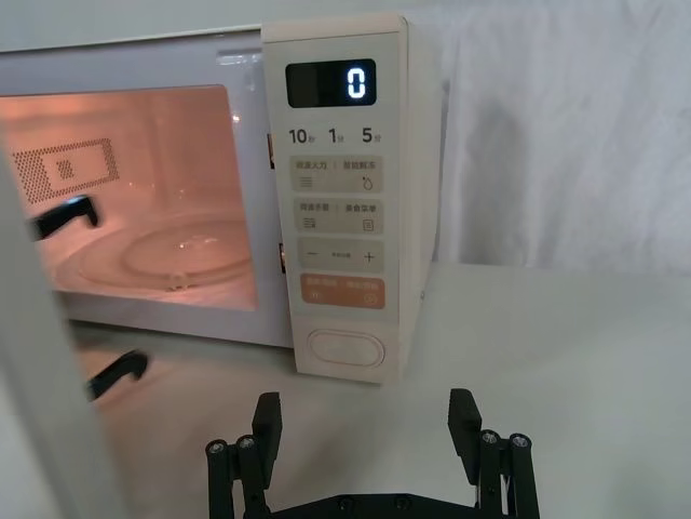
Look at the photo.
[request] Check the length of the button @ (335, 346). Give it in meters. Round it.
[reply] 0.06 m
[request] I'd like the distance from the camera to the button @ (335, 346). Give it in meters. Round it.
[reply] 0.31 m
